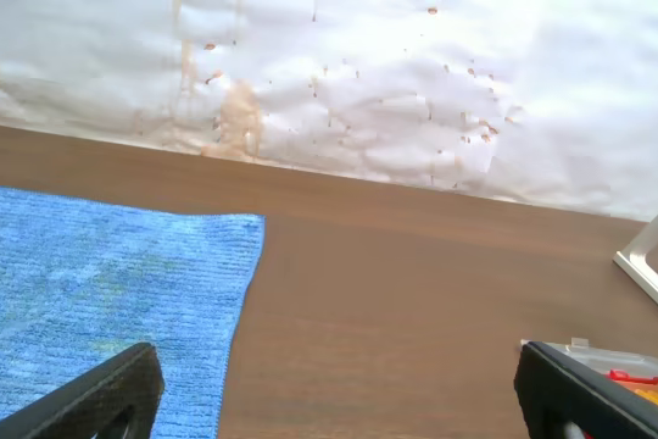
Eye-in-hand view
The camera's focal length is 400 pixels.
- How far should the hand move laterally to line up with the cloth @ [84, 276] (mm)? Answer in JSON. Count right as positive.
- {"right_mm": -228}
- How far in front of the end effector tip, along its axis, is the cloth @ [84, 276] (mm)? Answer in JSON.
- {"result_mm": 202}
